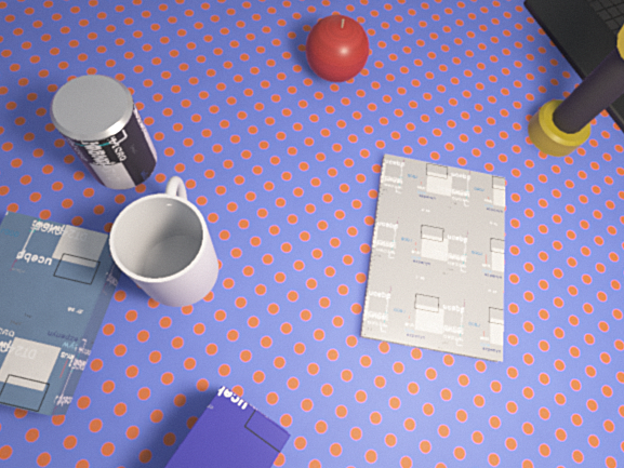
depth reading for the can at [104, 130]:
16.6 inches
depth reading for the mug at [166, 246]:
19.6 inches
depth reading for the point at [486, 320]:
19.4 inches
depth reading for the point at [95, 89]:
17.1 inches
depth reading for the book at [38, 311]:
17.0 inches
